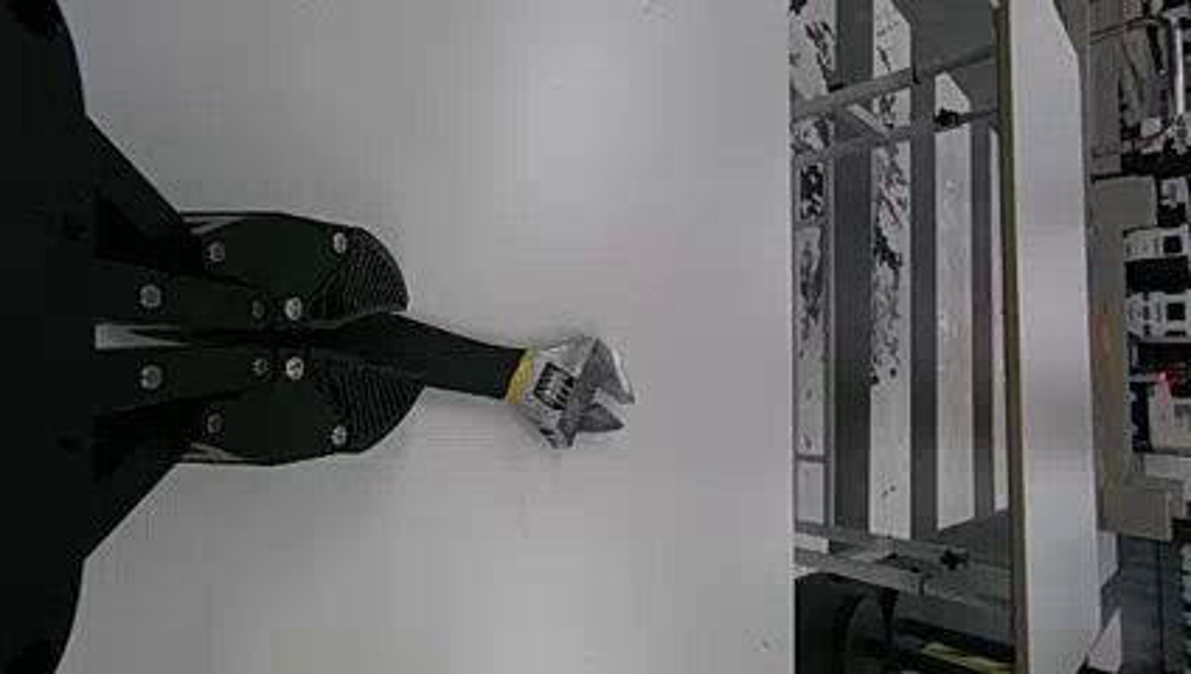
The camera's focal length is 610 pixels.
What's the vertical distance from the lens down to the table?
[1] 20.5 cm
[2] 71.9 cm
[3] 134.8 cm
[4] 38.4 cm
[1]

